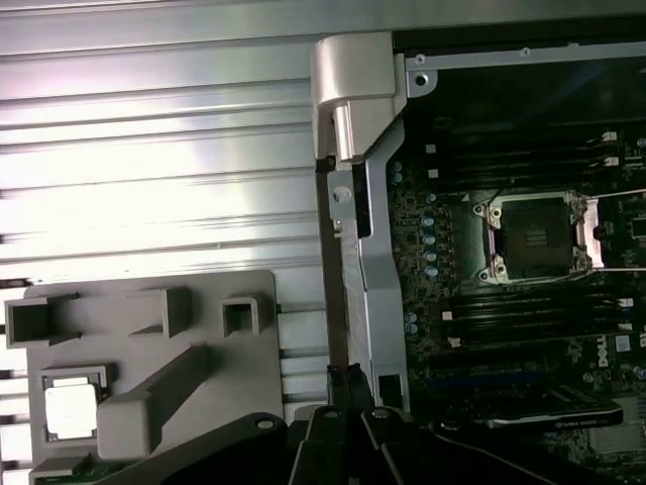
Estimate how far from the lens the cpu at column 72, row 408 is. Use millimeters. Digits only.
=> 330
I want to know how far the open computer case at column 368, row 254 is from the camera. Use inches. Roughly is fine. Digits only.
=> 8
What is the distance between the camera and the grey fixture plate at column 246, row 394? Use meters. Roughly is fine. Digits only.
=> 0.35
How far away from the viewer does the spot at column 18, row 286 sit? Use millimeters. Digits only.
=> 352
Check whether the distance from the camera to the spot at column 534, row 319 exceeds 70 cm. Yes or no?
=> No.
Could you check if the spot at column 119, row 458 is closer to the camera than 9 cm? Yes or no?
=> No.
